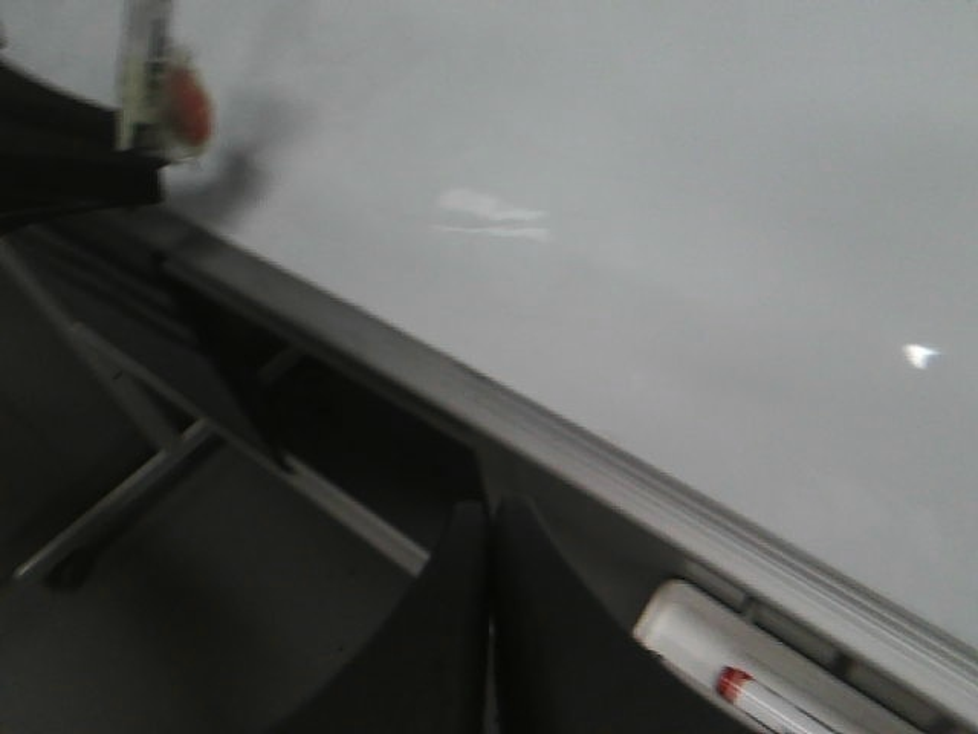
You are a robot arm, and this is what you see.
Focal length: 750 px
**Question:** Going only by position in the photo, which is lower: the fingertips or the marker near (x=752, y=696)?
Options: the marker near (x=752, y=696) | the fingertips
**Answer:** the marker near (x=752, y=696)

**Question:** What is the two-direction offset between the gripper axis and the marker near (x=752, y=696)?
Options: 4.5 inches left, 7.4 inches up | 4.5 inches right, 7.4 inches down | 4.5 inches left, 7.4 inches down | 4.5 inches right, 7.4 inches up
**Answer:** 4.5 inches right, 7.4 inches down

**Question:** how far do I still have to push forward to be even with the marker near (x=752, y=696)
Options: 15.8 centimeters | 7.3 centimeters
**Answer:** 15.8 centimeters

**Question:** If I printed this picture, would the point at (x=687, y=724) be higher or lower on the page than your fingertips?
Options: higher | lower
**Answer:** lower

